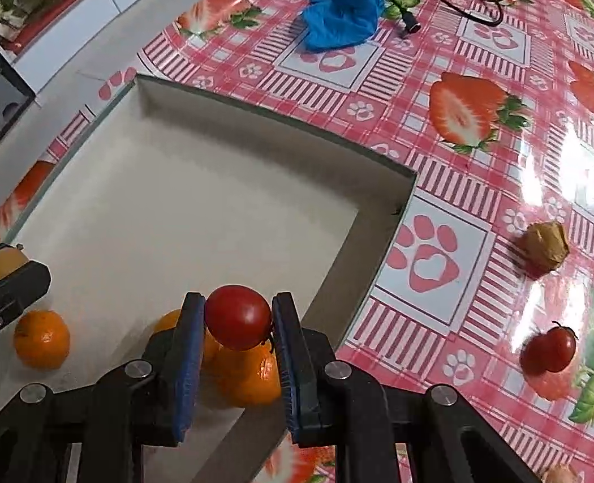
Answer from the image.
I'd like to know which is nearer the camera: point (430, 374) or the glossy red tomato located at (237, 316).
the glossy red tomato located at (237, 316)

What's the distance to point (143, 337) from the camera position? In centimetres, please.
roughly 17.8 centimeters

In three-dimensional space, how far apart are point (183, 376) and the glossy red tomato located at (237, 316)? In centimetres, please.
roughly 3.6 centimeters

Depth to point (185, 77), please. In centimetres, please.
roughly 25.8 centimeters

